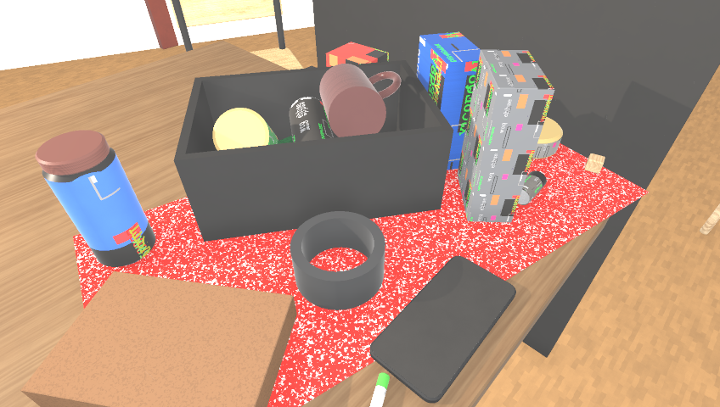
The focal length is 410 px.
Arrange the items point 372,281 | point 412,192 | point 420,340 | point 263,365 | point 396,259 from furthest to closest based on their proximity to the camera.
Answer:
point 412,192 > point 396,259 > point 372,281 > point 420,340 > point 263,365

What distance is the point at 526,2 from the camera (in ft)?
2.516

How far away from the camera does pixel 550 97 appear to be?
405 millimetres

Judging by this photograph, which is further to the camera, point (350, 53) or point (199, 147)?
point (350, 53)

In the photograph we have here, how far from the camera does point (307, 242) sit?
45.2cm

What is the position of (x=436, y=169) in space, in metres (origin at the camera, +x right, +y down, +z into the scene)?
(0.092, -0.041, 0.493)

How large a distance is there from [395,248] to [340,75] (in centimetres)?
23.1

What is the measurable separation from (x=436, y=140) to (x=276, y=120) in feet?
0.884

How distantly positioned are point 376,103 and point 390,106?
0.498ft

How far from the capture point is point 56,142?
397 millimetres

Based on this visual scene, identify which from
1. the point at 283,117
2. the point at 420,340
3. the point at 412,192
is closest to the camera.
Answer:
the point at 420,340

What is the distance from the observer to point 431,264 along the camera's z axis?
1.537 ft

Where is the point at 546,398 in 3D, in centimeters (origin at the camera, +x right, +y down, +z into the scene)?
(50.7, 53.2, 111.8)

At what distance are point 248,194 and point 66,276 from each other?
0.729 feet

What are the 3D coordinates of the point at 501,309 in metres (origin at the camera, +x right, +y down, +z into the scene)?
(0.142, 0.106, 0.414)

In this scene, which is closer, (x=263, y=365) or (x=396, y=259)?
(x=263, y=365)

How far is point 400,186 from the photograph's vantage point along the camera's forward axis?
50.1cm

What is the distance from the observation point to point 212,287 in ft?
1.331

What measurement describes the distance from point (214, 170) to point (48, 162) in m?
0.142

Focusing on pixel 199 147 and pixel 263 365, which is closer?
pixel 263 365

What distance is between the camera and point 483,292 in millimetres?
429

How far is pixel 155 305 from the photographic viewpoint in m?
0.390

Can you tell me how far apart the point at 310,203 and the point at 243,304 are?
14.9 cm
